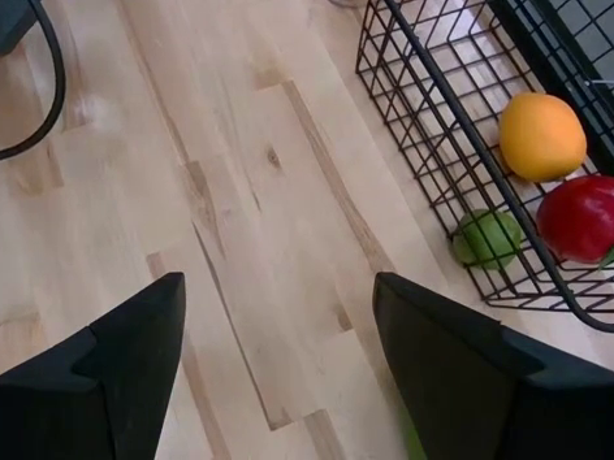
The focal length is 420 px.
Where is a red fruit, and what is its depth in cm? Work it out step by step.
Position in the image: (597, 216)
Opposite edges: (572, 179), (612, 246)
Size in the image = √((612 - 572)² + (246 - 179)²) = 78 px
Real size ≈ 5.6 cm
Depth = focal length · real size / size in the image = 420 · 5.6 / 78 = 30.2 cm
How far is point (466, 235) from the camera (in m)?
0.32
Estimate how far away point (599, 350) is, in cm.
33.4
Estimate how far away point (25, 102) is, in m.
0.37
